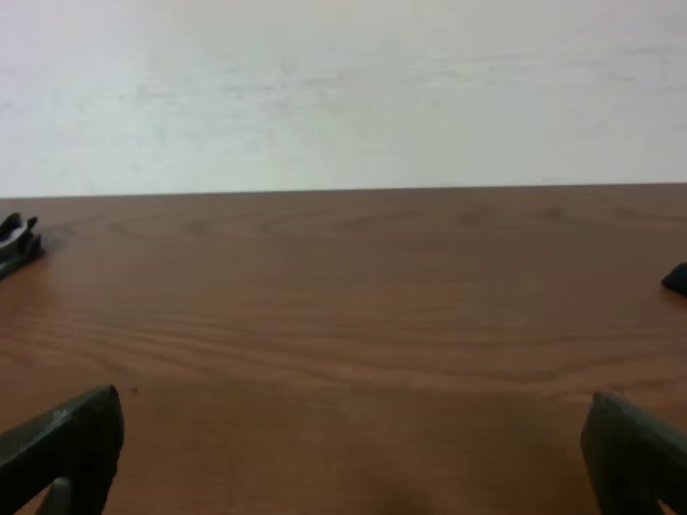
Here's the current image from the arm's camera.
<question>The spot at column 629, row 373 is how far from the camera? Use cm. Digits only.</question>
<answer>30.8</answer>
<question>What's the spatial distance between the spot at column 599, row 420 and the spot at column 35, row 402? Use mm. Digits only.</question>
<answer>390</answer>
